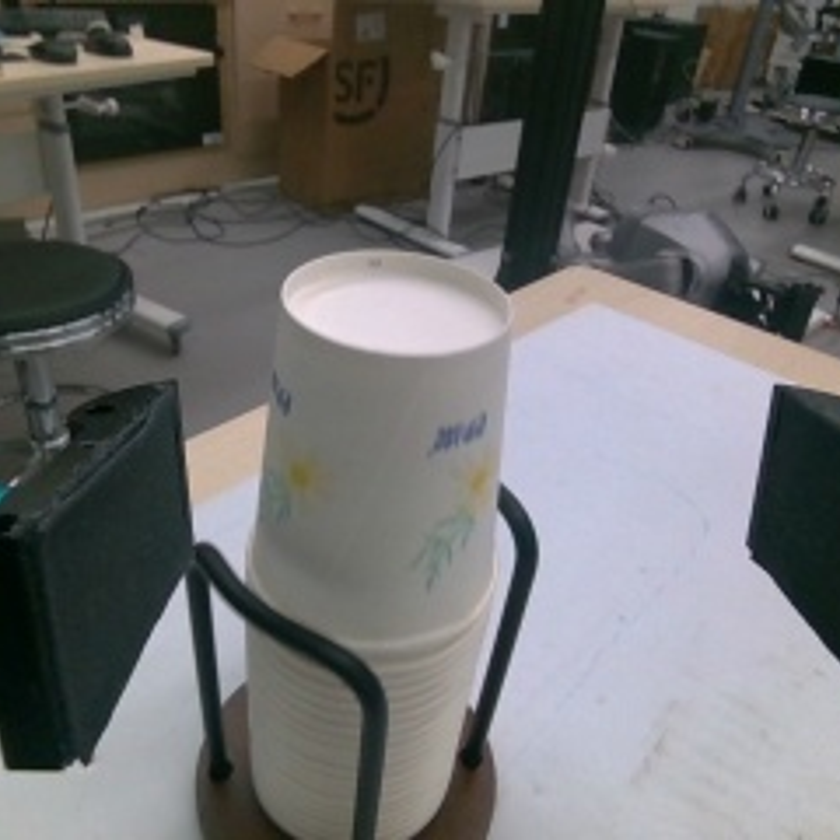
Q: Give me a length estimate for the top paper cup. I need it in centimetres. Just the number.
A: 9.6
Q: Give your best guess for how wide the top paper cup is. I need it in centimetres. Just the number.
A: 5.4
